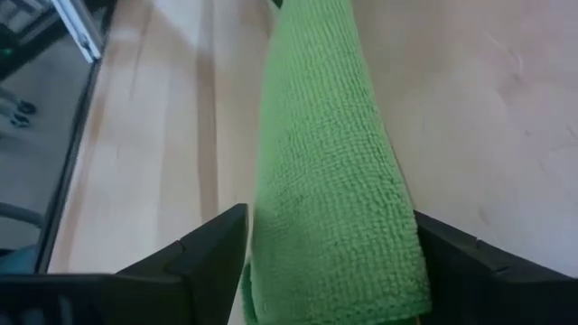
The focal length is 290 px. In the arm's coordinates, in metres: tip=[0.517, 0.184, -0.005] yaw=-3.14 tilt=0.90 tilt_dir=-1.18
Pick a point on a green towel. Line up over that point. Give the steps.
Green towel: pixel (336, 267)
Where the gripper would land: (317, 213)
Gap right in the image ≈ 0.011 m
Gap up in the image ≈ -0.021 m
Image right, in the arm's axes = (cos(yaw), sin(yaw)) = (cos(-3.14), sin(-3.14)) = (-1.000, -0.002)
Image up, in the arm's axes = (-sin(yaw), cos(yaw)) = (0.002, -1.000)
Move = gap right * image right + gap up * image up = 0.011 * (-1.000, -0.002) + (-0.021) * (0.002, -1.000) = (-0.011, 0.021) m
New position = tip + move = (0.517, 0.184) + (-0.011, 0.021) = (0.506, 0.205) m
Distance to move = sqrt((-0.011)^2 + 0.021^2) = 0.024 m
Lined up before the move (within 0.02 m)? 0.024 >= 0.02, so no
